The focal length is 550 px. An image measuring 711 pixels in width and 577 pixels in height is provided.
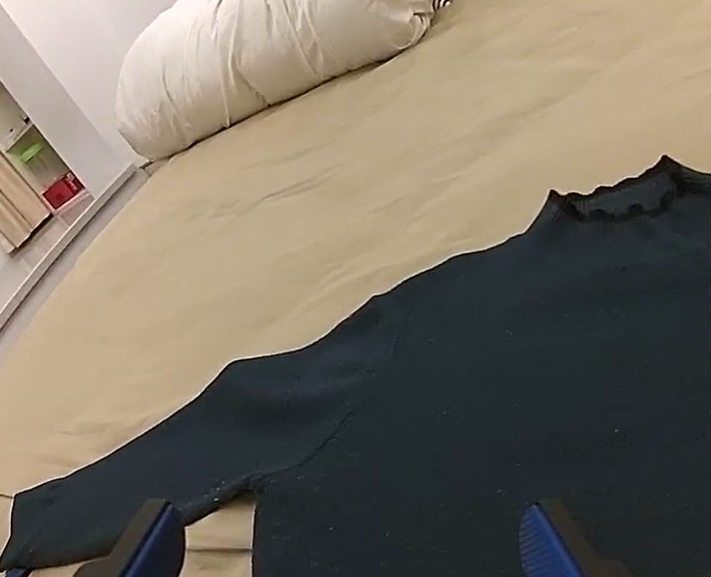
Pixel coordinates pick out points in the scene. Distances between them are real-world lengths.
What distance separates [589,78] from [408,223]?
316mm

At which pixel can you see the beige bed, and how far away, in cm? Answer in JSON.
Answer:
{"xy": [437, 114], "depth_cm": 74.0}

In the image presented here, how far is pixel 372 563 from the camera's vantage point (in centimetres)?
25.3

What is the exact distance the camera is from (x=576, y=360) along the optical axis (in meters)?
0.29

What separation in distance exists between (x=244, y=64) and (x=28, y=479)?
1001 mm

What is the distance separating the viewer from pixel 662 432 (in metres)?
0.23

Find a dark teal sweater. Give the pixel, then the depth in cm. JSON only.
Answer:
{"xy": [616, 436], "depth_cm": 24.0}

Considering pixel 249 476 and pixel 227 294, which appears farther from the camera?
pixel 227 294

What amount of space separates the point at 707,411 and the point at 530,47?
2.377ft

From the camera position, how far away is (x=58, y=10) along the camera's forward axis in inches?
76.13

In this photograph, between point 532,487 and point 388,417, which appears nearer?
point 532,487

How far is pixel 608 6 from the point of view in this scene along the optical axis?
0.79m

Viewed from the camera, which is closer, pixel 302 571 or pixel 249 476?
pixel 302 571

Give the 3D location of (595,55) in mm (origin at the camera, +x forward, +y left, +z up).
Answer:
(657, -323, 328)

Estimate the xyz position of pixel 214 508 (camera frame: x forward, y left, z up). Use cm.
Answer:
(34.4, 9.6, -14.7)

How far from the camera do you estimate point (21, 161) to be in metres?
2.40

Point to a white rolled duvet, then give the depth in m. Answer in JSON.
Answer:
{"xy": [276, 9], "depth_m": 1.109}

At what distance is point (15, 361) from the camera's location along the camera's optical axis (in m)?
0.90

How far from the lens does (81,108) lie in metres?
2.07

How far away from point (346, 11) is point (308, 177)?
1.732 feet

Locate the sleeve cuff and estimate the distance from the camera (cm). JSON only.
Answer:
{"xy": [36, 537], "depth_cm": 43.3}
